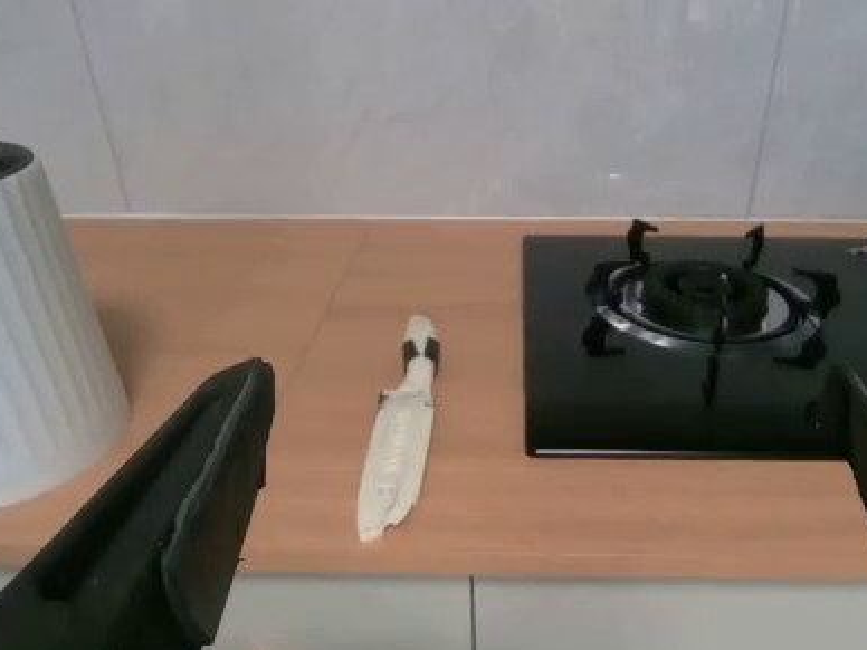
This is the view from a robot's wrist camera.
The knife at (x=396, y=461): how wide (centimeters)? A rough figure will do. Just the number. 4
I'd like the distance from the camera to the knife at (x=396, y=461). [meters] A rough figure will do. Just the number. 0.48
